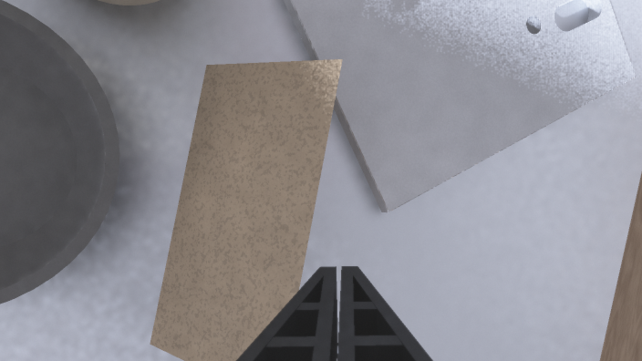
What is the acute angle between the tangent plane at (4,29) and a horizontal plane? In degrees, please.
60°
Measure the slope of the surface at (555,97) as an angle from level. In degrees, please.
0°
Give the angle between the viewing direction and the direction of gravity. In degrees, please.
14°
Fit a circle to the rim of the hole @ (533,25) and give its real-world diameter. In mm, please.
9 millimetres
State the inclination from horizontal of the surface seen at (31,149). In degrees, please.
0°
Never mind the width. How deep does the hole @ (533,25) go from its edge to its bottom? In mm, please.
5 millimetres
